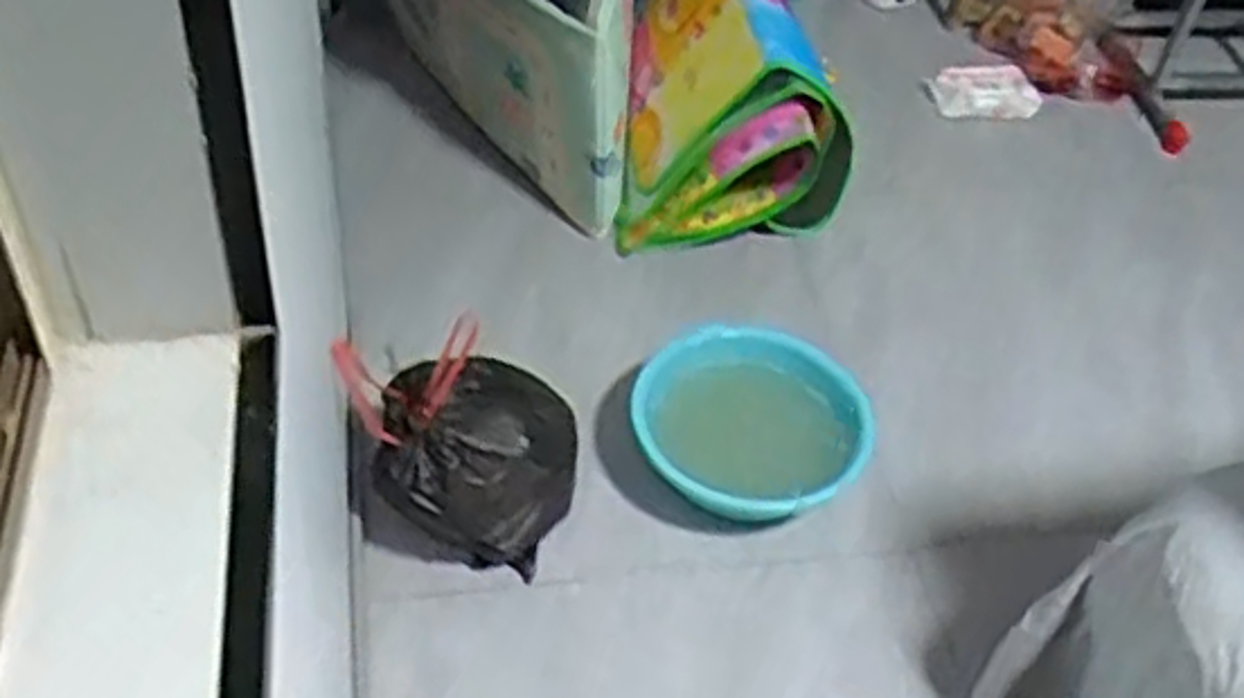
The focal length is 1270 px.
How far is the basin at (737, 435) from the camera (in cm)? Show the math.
Opposite edges: (630, 423), (874, 423)
Actual size ~ 36.1 cm
Size in pixels = 874 - 630 = 244 px
Depth = focal length * actual size / size in pixels = 1270 * 36.1 / 244 = 187.9 cm
